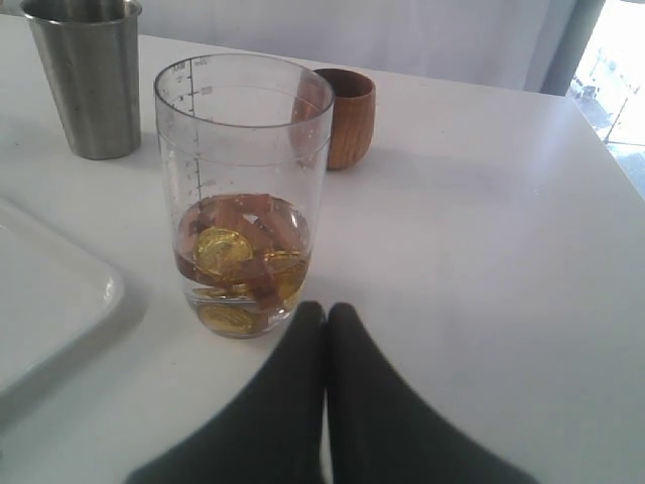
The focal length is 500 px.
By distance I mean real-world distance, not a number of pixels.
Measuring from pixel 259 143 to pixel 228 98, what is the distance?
0.232 feet

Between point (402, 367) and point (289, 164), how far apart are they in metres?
0.15

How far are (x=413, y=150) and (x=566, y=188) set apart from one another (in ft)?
0.51

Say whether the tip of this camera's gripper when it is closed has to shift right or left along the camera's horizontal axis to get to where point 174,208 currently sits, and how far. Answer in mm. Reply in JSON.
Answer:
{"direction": "left", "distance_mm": 75}

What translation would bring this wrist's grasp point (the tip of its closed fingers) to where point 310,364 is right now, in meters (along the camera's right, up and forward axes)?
(-0.003, 0.008, -0.033)

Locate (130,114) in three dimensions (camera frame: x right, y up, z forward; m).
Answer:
(-0.171, 0.096, 0.449)

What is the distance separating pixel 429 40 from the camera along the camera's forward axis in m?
0.73

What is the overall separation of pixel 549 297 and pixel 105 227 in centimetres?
33.9

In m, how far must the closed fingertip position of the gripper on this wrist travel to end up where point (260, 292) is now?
0.16

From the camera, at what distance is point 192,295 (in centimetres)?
28.9

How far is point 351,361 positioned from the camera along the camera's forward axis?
0.09 m

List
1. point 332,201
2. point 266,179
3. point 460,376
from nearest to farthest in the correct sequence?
point 266,179
point 460,376
point 332,201

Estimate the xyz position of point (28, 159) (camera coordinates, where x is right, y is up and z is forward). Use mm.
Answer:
(-258, 54, 443)

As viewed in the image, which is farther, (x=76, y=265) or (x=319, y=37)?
(x=319, y=37)

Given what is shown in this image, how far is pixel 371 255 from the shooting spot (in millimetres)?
388

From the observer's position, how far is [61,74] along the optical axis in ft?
1.31

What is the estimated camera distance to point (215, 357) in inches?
11.78

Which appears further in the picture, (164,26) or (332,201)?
(164,26)

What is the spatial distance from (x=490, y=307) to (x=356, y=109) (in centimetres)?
19.6

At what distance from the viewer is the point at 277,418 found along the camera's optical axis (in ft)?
0.23

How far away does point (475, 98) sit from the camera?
668mm

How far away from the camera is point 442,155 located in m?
0.53

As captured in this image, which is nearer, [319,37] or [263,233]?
[263,233]

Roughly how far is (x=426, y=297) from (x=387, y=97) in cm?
35.4

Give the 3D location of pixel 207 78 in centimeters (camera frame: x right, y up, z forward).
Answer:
(-6.0, 7.5, 26.1)

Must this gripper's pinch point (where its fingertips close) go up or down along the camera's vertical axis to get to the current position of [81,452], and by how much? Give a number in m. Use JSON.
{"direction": "down", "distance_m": 0.080}

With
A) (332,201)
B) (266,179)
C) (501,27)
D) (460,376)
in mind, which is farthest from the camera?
(501,27)
